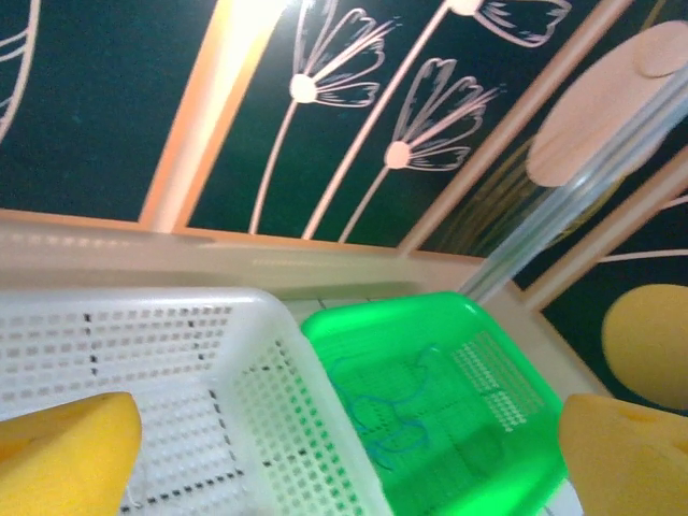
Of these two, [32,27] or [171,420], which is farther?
[171,420]

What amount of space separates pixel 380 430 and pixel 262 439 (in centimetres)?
16.6

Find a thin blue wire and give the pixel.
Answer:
(398,419)

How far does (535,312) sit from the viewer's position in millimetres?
749

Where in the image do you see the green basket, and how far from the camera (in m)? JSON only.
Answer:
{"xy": [484, 430], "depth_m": 0.597}

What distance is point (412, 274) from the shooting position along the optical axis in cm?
69.5

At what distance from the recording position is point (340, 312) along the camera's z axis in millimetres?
461

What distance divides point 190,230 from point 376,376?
0.989 ft

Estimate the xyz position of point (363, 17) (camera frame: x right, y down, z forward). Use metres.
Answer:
(0.017, -0.188, 0.328)

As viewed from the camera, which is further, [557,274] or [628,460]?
[557,274]

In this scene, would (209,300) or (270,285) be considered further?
(270,285)

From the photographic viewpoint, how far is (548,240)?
2.392ft

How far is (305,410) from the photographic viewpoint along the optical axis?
0.367 meters

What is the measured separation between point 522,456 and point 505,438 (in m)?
0.041

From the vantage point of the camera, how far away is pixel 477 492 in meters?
0.476

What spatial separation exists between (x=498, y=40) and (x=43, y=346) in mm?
469

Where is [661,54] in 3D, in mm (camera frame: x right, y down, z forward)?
(408, -263, 537)

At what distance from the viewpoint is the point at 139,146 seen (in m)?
0.326

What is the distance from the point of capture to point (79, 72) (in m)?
0.270
